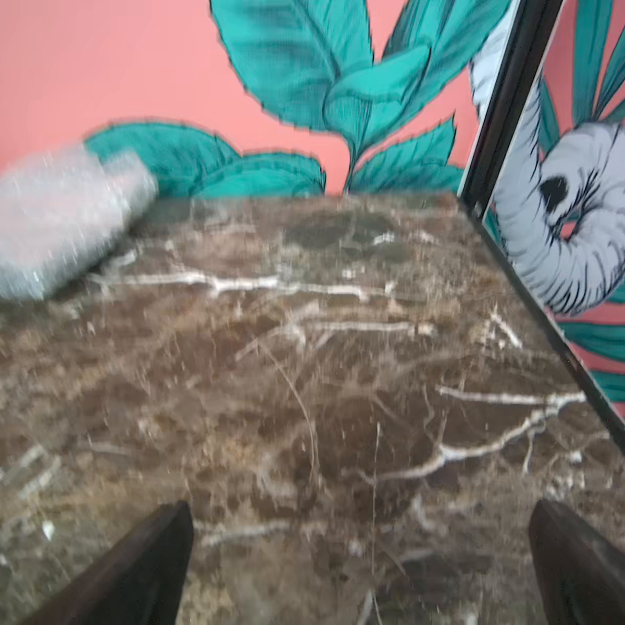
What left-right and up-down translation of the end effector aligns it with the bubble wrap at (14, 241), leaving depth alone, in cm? Adjust 27.4 cm left and 1.6 cm up.
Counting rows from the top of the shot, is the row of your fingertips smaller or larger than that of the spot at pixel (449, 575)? The row number is smaller for the fingertips.
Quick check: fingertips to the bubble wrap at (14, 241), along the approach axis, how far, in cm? The bubble wrap at (14, 241): 21.1 cm.
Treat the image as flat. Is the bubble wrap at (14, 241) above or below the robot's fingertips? The bubble wrap at (14, 241) appears above the robot's fingertips in the image.
